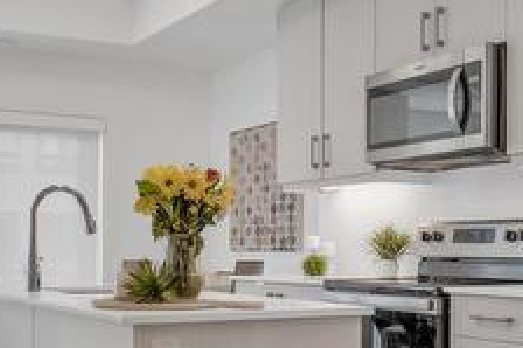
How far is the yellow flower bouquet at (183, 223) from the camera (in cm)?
226.6
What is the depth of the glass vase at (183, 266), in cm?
228.9
